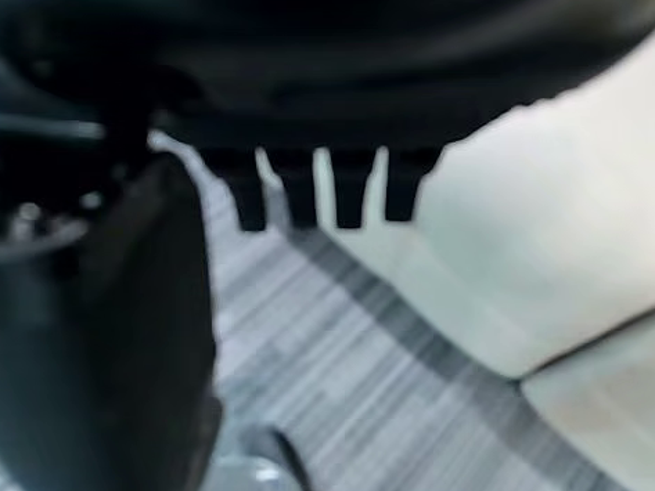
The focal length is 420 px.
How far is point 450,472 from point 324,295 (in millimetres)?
293

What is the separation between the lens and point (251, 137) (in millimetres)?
75

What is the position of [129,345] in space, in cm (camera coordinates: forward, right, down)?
(6.6, -3.0, 1.5)

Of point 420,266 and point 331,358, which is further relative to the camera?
point 331,358

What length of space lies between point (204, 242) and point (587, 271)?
0.309 meters

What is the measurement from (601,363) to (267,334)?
1.398ft

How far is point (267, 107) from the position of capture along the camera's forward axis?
0.065m

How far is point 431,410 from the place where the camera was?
0.580 metres

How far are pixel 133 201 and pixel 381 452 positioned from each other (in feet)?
1.893

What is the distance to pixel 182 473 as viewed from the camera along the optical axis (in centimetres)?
8.7

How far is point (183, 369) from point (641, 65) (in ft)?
1.447

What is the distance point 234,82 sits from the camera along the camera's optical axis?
59mm

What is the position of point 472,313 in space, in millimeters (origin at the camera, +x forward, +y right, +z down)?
(454, 159, 74)

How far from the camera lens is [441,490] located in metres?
0.538

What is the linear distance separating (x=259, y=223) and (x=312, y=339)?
0.516 meters

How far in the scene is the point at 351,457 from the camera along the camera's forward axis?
55.4cm

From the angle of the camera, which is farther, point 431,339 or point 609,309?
point 431,339

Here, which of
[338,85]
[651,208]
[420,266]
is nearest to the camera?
[338,85]

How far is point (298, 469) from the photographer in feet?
1.813

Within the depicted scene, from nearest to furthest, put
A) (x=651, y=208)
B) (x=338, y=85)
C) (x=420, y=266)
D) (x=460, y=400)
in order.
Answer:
(x=338, y=85), (x=651, y=208), (x=420, y=266), (x=460, y=400)

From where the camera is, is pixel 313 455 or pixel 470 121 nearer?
pixel 470 121

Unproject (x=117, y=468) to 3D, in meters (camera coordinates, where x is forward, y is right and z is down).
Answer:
(0.073, -0.035, 0.038)

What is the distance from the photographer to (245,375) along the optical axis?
0.603 meters
